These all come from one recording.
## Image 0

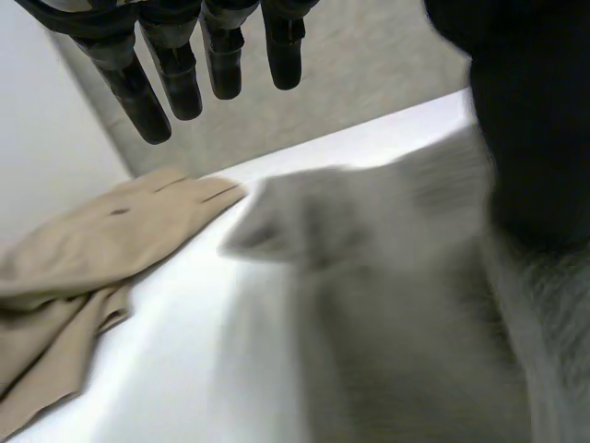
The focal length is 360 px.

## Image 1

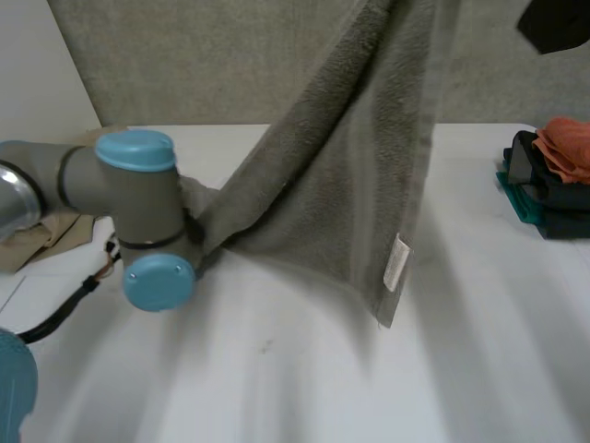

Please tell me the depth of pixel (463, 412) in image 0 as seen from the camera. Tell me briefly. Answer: About 6in.
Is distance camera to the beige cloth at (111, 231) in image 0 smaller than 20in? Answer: yes
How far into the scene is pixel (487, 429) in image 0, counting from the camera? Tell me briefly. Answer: About 5in from the camera.
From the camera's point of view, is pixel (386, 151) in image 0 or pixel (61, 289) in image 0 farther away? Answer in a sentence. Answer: Pixel (386, 151) in image 0 is deeper.
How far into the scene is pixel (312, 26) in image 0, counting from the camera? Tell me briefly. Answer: Depth: 21in.
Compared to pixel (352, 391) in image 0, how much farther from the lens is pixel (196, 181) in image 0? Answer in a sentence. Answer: That's about 12in.
